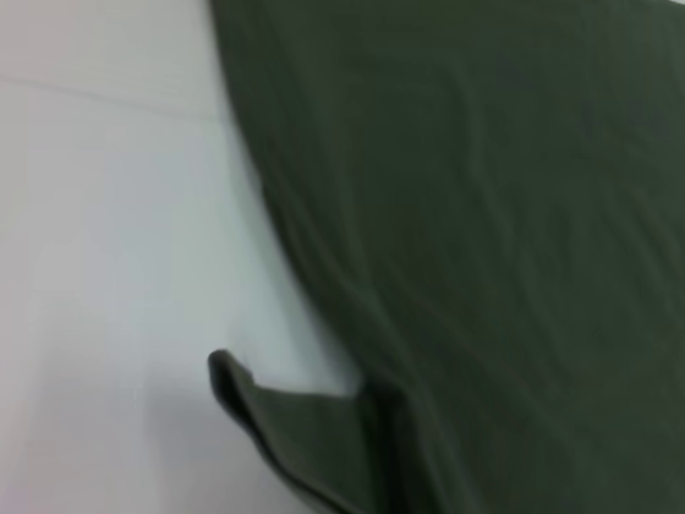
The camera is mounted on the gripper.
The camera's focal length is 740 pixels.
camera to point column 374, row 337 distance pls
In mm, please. 317 millimeters
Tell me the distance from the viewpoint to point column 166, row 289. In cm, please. 29.5 centimeters
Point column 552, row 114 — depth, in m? 0.492 meters
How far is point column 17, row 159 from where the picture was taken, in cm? 30.1 centimeters
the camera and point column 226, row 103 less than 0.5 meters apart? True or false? true
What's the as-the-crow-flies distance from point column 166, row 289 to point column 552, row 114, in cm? 30.4 centimeters
